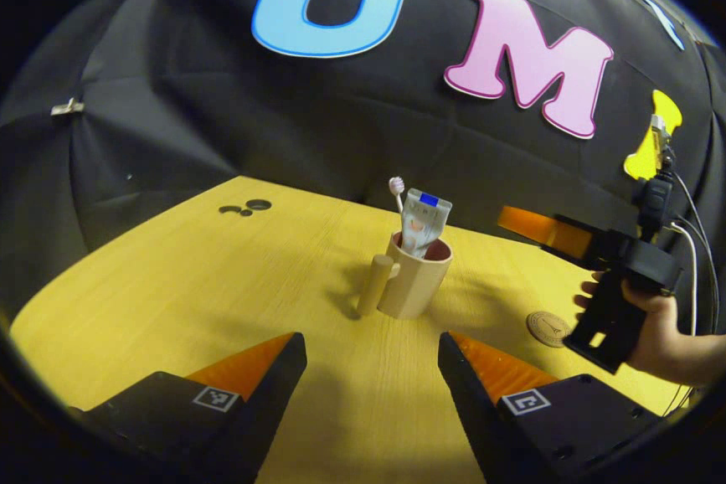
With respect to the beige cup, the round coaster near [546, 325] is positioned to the right in the frame.
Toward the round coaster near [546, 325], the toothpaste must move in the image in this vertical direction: down.
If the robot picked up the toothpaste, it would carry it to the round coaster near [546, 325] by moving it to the right in the frame.
